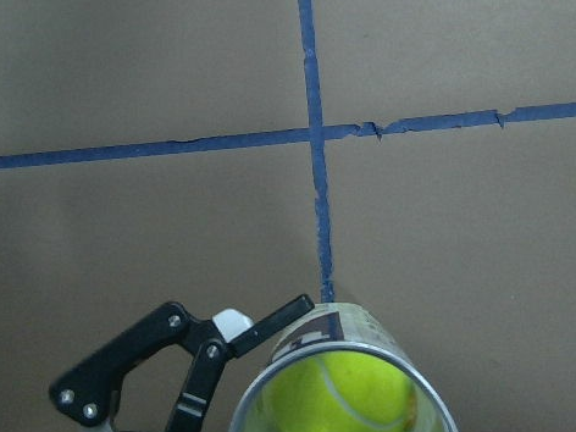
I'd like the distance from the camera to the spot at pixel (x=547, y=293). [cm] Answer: 38.1 cm
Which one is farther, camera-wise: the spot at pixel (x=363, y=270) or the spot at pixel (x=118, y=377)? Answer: the spot at pixel (x=363, y=270)
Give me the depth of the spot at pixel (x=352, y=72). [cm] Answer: 40.7 cm
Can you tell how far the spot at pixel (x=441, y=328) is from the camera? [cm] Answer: 38.6 cm
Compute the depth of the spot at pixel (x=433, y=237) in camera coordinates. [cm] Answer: 39.1 cm
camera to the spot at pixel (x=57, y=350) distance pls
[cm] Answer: 41.1 cm
